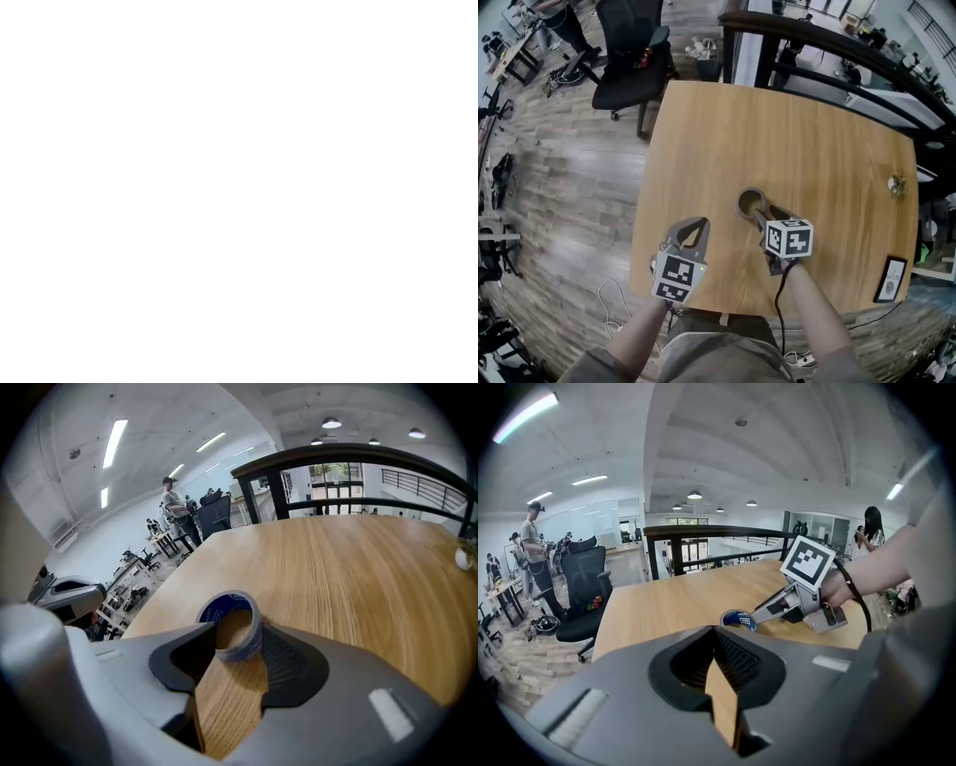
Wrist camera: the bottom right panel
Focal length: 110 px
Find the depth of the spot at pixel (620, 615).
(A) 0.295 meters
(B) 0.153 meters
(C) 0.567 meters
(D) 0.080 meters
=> (A) 0.295 meters
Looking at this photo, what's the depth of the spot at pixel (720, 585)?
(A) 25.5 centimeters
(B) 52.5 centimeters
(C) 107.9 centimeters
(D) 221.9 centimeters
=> (B) 52.5 centimeters
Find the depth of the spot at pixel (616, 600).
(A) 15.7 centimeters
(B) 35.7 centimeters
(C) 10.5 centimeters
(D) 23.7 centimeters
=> (B) 35.7 centimeters
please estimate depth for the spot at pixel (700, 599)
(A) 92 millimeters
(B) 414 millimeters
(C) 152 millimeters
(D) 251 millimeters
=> (B) 414 millimeters
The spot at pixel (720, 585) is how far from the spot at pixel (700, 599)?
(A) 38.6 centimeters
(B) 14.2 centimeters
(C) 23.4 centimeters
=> (B) 14.2 centimeters
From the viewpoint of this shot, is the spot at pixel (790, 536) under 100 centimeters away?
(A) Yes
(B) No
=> (B) No
